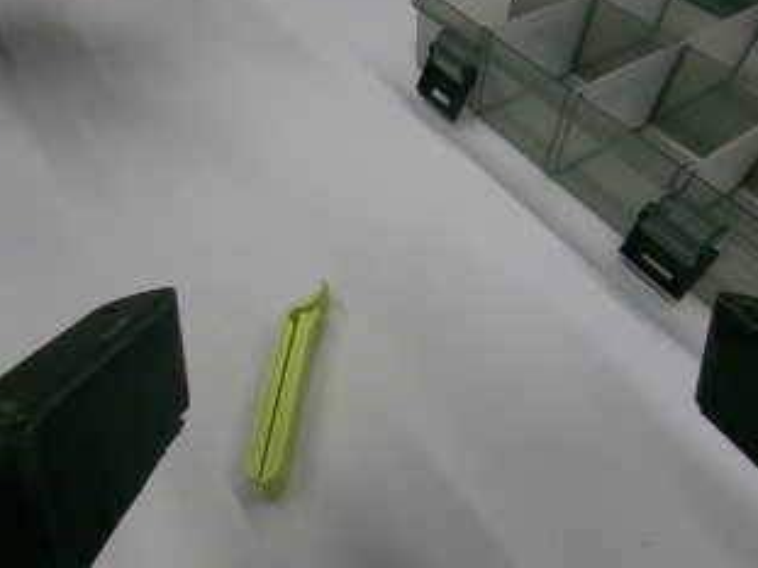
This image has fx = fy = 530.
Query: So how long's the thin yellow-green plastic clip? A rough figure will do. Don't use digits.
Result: Two inches.
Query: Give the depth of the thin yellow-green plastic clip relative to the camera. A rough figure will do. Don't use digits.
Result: Six inches.
